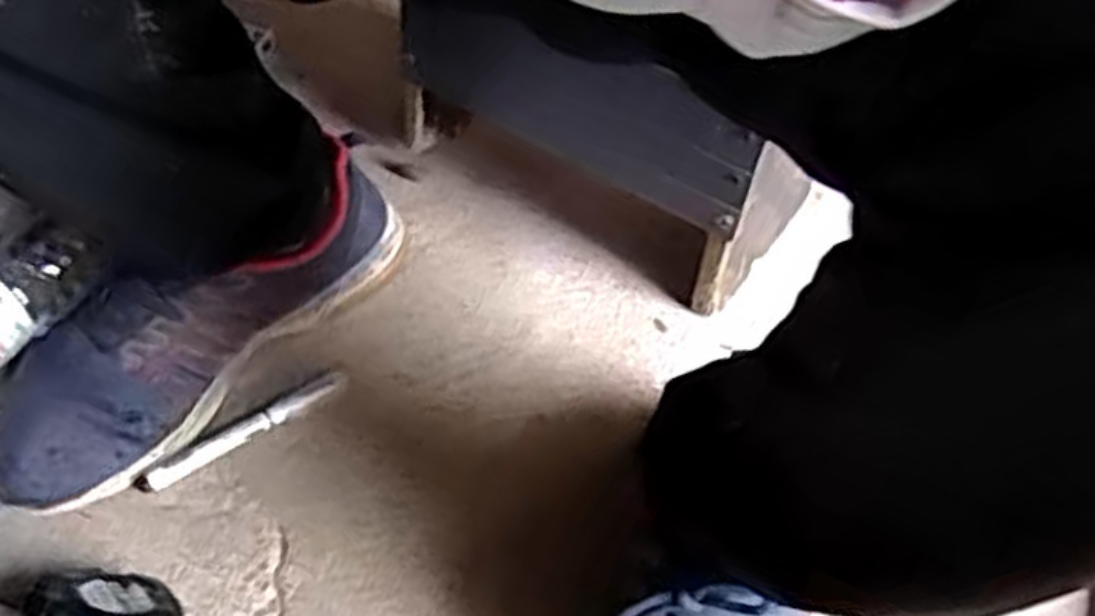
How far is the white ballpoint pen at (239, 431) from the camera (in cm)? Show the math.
Edges: (138, 487), (343, 375)
Actual size across the view ≈ 13.8 cm
Size in the image = √((343 − 138)² + (487 − 375)²) = 234 px
Focal length ≈ 1080 px
Distance = focal length × actual size / size in the image = 1080 × 13.8 / 234 = 63.7 cm
